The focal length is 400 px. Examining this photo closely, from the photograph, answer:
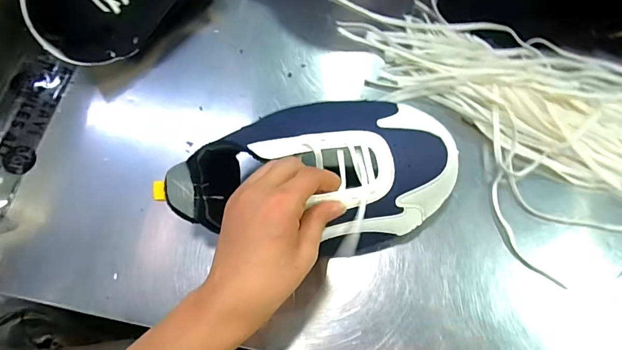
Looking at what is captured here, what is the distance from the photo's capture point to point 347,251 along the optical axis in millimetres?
344

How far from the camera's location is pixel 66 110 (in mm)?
483

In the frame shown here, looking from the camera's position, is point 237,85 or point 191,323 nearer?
point 191,323

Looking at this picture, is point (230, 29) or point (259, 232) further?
point (230, 29)

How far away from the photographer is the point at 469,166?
0.417 meters

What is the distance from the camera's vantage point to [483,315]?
365 mm

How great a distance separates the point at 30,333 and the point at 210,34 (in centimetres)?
73.3

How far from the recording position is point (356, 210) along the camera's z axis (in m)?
0.341

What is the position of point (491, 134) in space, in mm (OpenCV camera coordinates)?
(187, -42, 416)

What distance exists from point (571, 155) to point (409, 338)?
9.40 inches

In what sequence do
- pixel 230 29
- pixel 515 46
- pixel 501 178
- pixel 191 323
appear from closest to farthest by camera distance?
pixel 191 323 < pixel 501 178 < pixel 515 46 < pixel 230 29

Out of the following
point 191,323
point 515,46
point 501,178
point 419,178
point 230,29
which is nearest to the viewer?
point 191,323

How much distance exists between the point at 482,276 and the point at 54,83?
1.737 ft

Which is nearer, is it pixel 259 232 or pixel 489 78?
pixel 259 232

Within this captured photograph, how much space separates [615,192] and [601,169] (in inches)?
1.03

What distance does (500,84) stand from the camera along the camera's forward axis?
0.421m

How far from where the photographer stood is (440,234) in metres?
0.395

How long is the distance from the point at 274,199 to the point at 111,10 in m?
0.379

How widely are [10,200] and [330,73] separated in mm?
385

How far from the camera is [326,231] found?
0.359 m

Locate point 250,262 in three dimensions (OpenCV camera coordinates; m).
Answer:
(-0.040, 0.058, 0.266)

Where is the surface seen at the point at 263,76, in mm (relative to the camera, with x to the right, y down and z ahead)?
(-58, -118, 484)

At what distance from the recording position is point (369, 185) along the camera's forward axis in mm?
341
